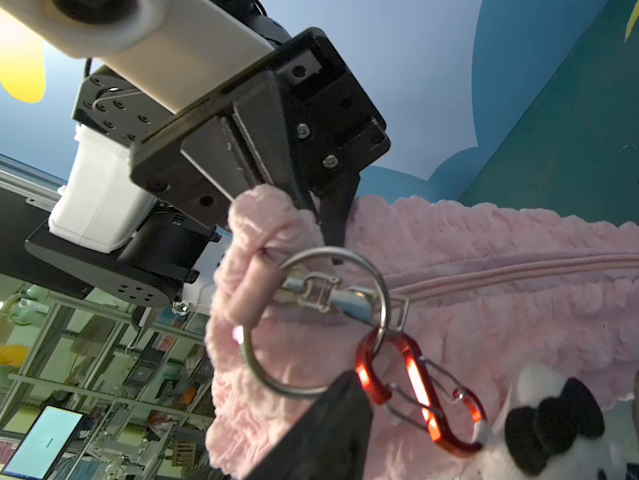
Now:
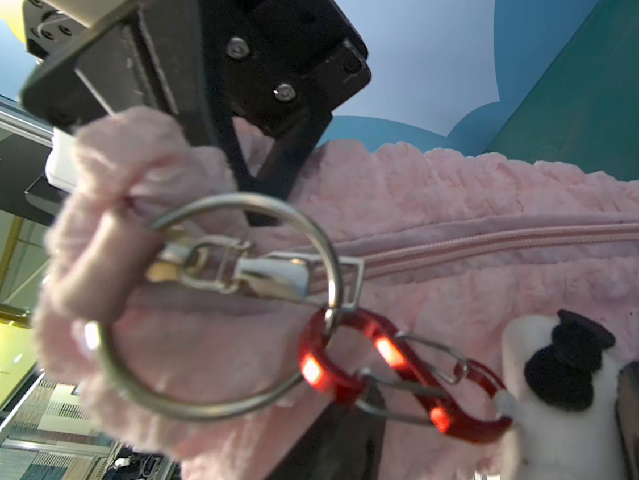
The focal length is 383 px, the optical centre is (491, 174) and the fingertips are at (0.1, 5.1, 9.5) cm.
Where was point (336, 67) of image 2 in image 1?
[365, 140]
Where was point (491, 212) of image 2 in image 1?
[492, 253]
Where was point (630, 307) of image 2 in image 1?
[602, 321]
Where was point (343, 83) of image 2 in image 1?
[369, 151]
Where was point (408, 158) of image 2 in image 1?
[423, 209]
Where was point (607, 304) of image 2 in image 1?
[585, 320]
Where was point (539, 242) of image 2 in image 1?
[529, 274]
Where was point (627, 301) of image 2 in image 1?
[600, 316]
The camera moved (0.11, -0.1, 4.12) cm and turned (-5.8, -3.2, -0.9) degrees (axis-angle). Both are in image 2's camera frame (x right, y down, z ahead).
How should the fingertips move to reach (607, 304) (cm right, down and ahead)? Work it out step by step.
Same point in image 1: (585, 320)
Lens distortion: small, but non-square pixels can throw off triangulation
Estimated depth ≈ 15.3 cm
Right of the camera ≈ 4.6 cm
Down from the camera ≈ 4.8 cm
From the fingertips = (right, down, depth) − fingertips = (4.6, 4.8, 15.3) − (0.1, 5.1, 9.5) = (4.5, -0.3, 5.8) cm
Between the fingers? no
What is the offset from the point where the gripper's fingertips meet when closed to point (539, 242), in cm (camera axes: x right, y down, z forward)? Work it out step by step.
Same point in image 1: (529, 274)
Lens distortion: small, but non-square pixels can throw off triangulation
Estimated depth ≈ 14.1 cm
Right of the camera ≈ 1.8 cm
Down from the camera ≈ 2.3 cm
From the fingertips = (right, down, depth) − fingertips = (1.8, 2.3, 14.1) − (0.1, 5.1, 9.5) = (1.7, -2.8, 4.6) cm
Between the fingers? no
